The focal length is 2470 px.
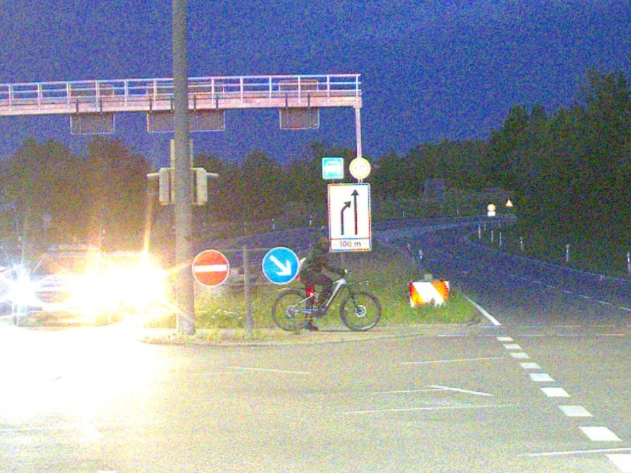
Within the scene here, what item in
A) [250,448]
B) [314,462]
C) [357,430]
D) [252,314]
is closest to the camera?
[314,462]

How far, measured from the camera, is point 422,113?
73.0 m

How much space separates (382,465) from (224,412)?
6.17 meters

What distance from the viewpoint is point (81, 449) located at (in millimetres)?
19391

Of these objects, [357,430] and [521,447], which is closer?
[521,447]

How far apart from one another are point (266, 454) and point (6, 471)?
2225 mm

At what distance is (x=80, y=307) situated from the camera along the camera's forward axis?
1925 inches

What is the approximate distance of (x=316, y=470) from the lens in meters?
17.3

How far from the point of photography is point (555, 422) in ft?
72.9

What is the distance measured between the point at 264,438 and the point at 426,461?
247 cm

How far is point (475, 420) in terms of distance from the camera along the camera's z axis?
22.3m

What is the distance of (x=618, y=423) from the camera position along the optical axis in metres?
22.1

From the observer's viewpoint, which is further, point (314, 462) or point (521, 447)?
point (521, 447)

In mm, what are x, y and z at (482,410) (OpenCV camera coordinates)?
(1616, 1677, 23882)

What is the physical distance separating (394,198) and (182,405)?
47.9 m

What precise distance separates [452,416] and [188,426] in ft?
8.50

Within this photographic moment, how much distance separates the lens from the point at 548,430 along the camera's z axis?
21.0 m

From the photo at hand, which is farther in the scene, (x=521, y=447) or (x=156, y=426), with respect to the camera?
(x=156, y=426)

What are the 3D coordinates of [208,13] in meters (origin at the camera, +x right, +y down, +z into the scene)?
(-1.84, -3.81, 42.55)

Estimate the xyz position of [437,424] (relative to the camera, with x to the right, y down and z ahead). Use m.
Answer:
(1.09, 1.66, 21.88)

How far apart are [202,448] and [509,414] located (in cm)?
478

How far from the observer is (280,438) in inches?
794

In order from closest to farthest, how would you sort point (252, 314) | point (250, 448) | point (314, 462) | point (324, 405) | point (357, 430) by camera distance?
point (314, 462) → point (250, 448) → point (357, 430) → point (324, 405) → point (252, 314)
